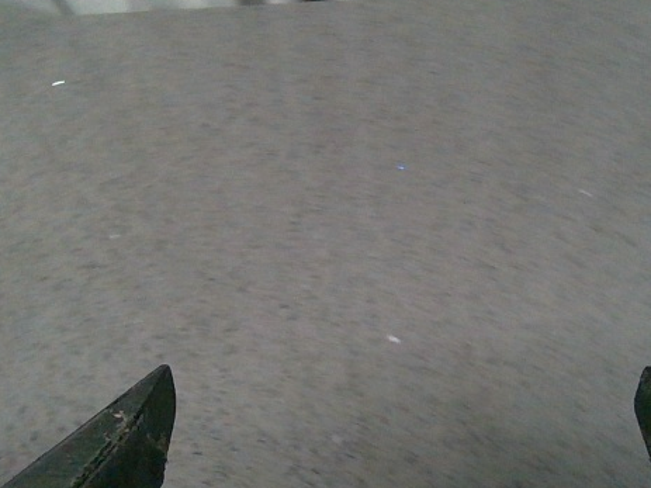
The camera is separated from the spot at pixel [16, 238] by 37 centimeters.
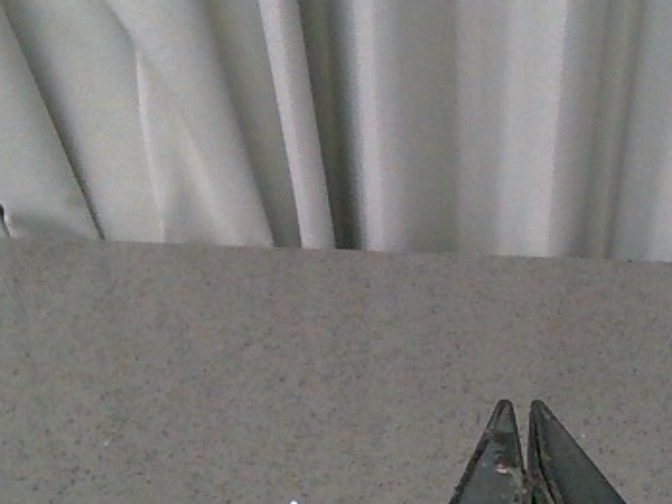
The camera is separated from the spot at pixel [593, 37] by 54 centimeters.
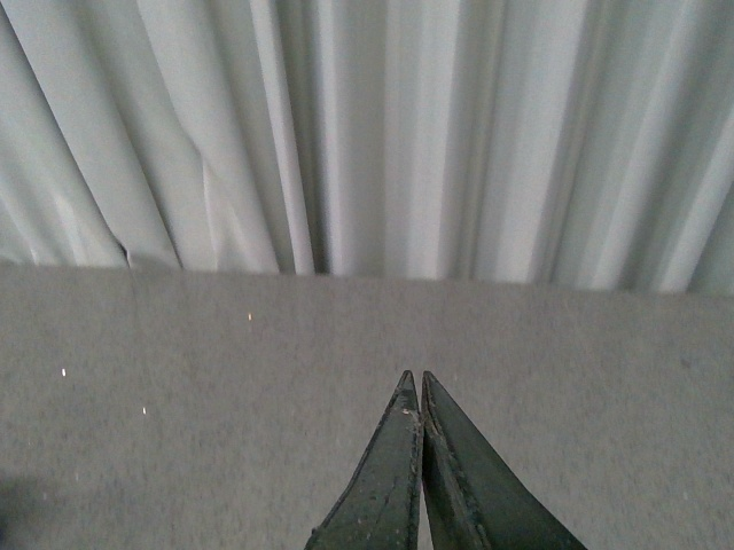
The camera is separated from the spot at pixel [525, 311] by 60 centimeters.
